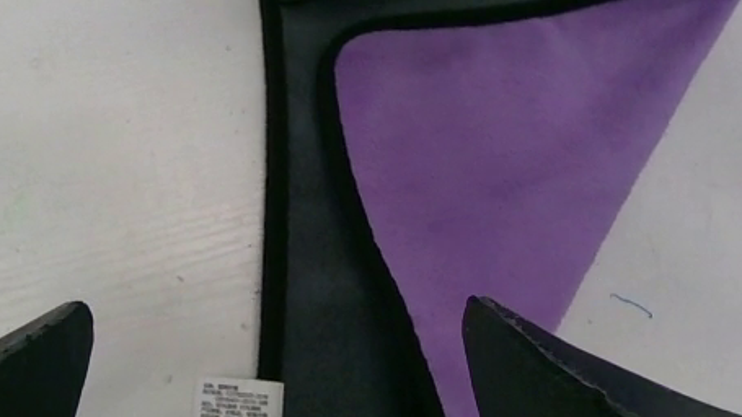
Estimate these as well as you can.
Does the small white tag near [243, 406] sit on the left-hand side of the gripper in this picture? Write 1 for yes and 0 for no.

1

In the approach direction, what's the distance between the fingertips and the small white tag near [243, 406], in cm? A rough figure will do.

3

